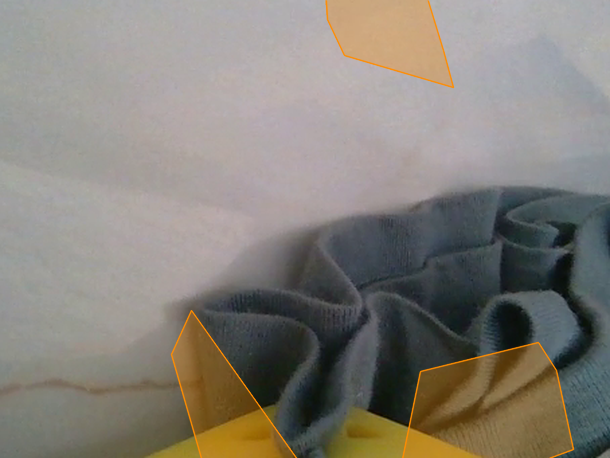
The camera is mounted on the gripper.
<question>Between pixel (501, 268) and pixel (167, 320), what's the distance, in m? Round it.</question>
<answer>Looks like 0.09 m.</answer>
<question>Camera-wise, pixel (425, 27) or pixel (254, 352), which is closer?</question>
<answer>Pixel (254, 352) is the nearer one.</answer>
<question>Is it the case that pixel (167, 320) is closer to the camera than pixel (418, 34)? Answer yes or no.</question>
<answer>yes</answer>
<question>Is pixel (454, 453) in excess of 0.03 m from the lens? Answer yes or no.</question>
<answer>yes</answer>
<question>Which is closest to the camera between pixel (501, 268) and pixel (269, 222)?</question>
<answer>Pixel (269, 222) is nearer the lens.</answer>
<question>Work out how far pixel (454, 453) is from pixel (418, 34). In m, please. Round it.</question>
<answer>That's roughly 0.10 m.</answer>
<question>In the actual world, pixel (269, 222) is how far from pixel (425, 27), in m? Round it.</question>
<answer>Somewhere around 0.07 m.</answer>
